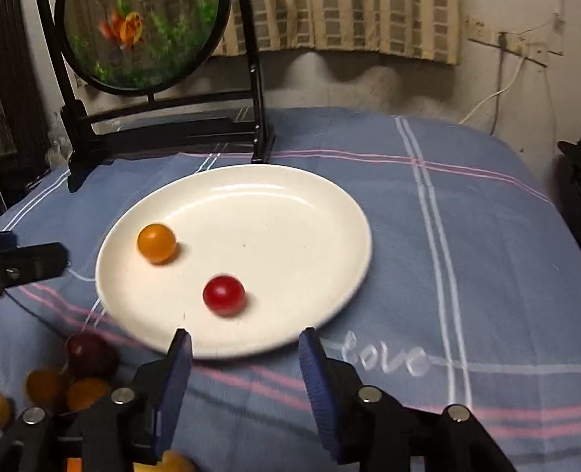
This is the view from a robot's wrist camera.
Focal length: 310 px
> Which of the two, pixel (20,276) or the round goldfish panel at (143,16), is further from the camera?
The round goldfish panel at (143,16) is further away.
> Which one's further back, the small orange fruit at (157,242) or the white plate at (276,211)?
The white plate, by depth.
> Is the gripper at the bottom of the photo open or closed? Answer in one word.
Open
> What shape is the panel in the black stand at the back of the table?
The panel is round.
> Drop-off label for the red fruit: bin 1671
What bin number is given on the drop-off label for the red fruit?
Bin 1671
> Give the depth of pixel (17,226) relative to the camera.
Maybe 35.7 cm.
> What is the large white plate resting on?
The white plate is on a table covered with a blue striped cloth.
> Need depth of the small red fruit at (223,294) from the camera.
22.0 cm, roughly.
